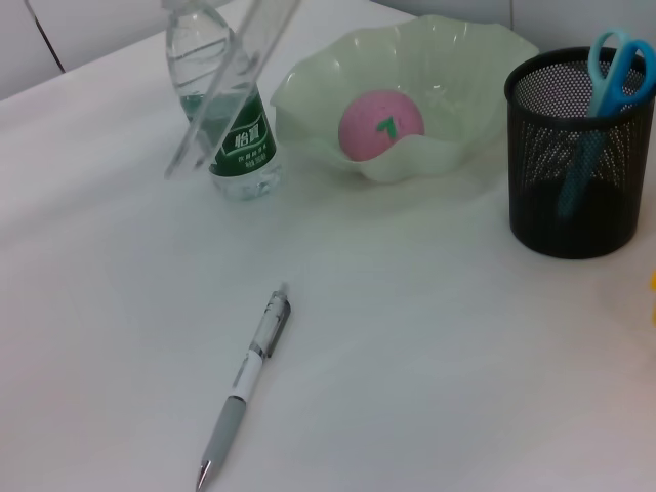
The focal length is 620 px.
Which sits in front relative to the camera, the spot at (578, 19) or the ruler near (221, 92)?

The ruler near (221, 92)

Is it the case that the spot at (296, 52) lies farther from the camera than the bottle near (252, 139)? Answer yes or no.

Yes

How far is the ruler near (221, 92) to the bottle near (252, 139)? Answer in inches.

1.7 in

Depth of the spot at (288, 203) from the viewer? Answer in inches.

19.8 in

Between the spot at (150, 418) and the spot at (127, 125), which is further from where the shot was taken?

The spot at (127, 125)

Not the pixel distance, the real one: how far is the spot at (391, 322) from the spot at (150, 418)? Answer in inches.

6.1 in

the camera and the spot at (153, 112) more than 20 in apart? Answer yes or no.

Yes

